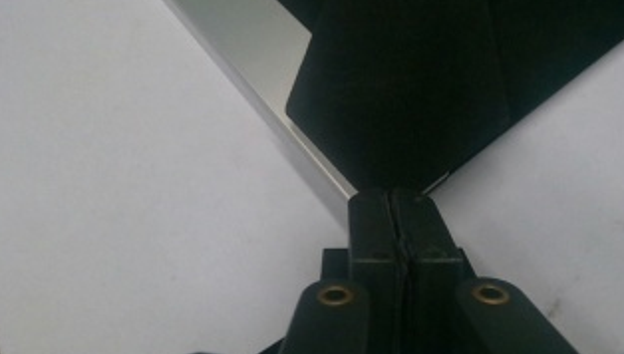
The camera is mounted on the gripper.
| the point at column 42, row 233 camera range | 142 millimetres |
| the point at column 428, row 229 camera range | 81 millimetres |
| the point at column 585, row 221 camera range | 116 millimetres |
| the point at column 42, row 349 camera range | 125 millimetres |
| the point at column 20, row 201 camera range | 149 millimetres |
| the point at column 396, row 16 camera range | 154 millimetres |
